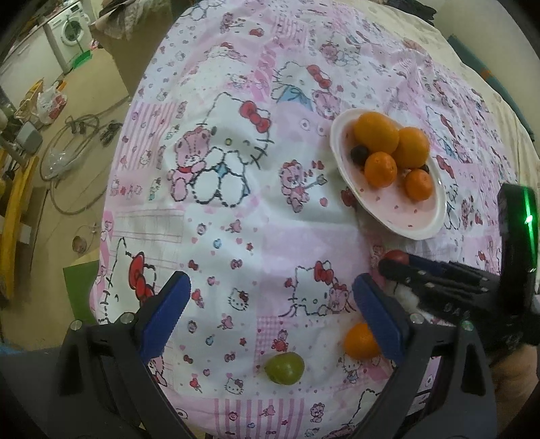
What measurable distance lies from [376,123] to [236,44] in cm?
25.8

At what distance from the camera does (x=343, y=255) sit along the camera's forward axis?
0.20 meters

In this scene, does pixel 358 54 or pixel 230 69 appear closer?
pixel 230 69

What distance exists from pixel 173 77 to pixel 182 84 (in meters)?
0.03

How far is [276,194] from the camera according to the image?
19.8 centimetres

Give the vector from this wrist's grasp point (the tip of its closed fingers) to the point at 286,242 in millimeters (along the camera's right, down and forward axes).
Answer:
(14, -12, 55)

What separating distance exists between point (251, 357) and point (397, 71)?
561mm

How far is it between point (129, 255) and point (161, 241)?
0.05 metres

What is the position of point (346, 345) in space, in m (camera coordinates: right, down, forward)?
(0.069, 0.118, 0.156)

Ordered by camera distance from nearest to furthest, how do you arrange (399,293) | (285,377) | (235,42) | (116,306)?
(285,377)
(116,306)
(399,293)
(235,42)

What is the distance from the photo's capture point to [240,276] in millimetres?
165

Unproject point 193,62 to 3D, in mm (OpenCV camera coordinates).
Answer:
(-121, -240, 241)

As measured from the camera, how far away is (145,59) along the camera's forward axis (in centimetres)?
45.9

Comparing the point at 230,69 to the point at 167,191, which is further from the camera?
the point at 230,69

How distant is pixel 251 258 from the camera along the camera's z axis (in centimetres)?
17.2

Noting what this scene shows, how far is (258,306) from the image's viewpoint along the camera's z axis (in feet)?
0.53

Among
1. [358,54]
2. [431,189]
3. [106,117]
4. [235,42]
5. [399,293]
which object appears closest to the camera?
[399,293]

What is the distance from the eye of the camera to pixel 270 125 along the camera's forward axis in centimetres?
21.3

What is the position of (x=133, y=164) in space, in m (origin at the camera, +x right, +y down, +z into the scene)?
(-0.171, -0.064, 0.211)

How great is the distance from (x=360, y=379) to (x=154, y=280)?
0.22 metres

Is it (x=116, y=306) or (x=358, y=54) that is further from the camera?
(x=358, y=54)

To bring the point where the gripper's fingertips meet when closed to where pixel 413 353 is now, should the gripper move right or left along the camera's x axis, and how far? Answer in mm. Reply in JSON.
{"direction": "right", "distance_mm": 48}

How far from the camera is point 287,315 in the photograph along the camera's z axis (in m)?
0.17

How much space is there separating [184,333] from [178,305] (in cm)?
7.4

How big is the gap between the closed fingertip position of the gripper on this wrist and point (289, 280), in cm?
5.1

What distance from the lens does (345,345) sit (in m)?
0.16

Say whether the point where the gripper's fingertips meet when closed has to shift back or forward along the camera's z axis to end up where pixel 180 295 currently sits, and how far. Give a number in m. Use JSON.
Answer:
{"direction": "back", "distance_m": 0.035}
